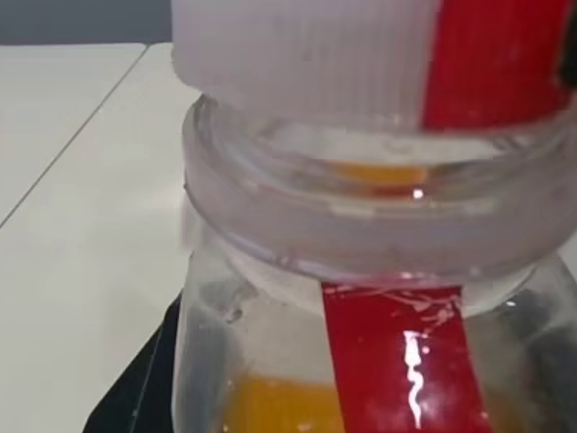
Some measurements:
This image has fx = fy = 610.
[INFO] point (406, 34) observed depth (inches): 2.6
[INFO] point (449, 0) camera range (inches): 2.5
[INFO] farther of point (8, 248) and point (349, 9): point (8, 248)
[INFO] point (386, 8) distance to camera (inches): 2.6
